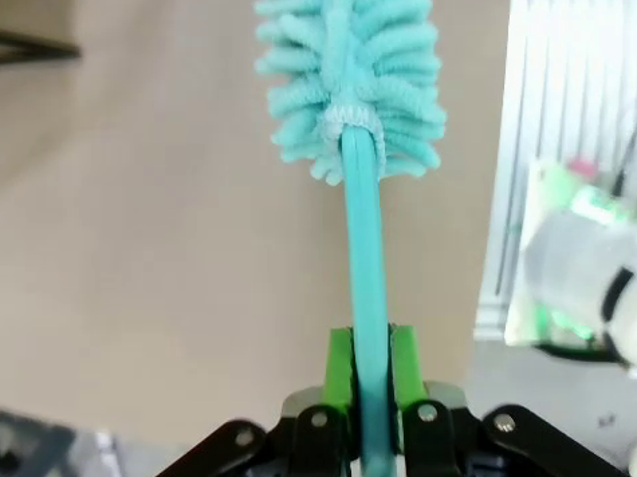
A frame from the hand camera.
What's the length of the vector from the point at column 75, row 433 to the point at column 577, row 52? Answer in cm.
Straight line: 186.4 centimeters.
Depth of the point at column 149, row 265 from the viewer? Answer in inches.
About 17.7 inches.
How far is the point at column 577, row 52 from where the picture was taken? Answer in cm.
About 51.7 centimeters.
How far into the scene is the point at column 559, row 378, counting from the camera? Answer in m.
The depth is 1.443 meters.
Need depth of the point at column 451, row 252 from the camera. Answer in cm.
44.5 centimeters.
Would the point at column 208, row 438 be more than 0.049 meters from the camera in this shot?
yes
